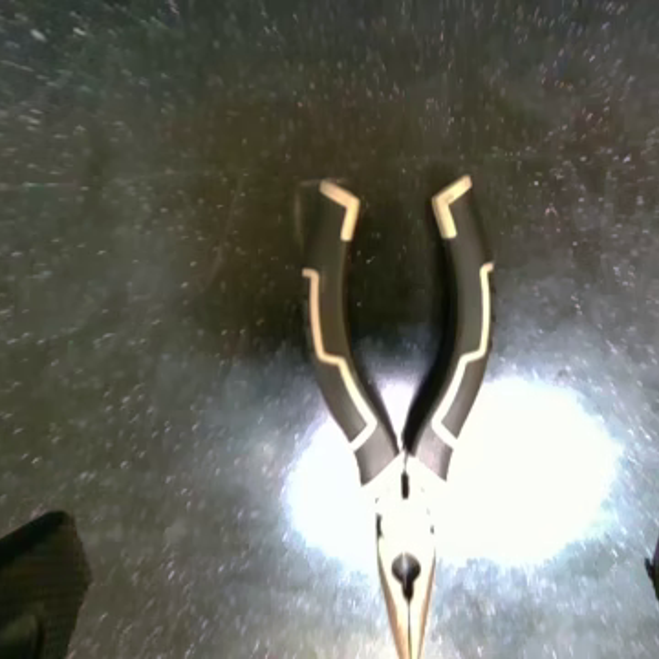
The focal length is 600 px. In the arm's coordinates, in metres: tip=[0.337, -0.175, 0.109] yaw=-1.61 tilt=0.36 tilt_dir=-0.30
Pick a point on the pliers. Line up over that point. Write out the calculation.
Pliers: at (399, 465)
Where the gripper would land: (346, 415)
Gap right in the image ≈ 0.018 m
Gap up in the image ≈ -0.021 m
Image right, in the arm's axes = (cos(yaw), sin(yaw)) = (cos(-1.61), sin(-1.61)) = (-0.039, -0.999)
Image up, in the arm's axes = (-sin(yaw), cos(yaw)) = (0.999, -0.039)
Move = gap right * image right + gap up * image up = 0.018 * (-0.039, -0.999) + (-0.021) * (0.999, -0.039) = (-0.022, -0.017) m
New position = tip + move = (0.337, -0.175) + (-0.022, -0.017) = (0.315, -0.192) m
Length of the move = sqrt((-0.022)^2 + (-0.017)^2) = 0.028 m
Lined up to begin with (within 0.02 m)? 0.028 >= 0.02, so no
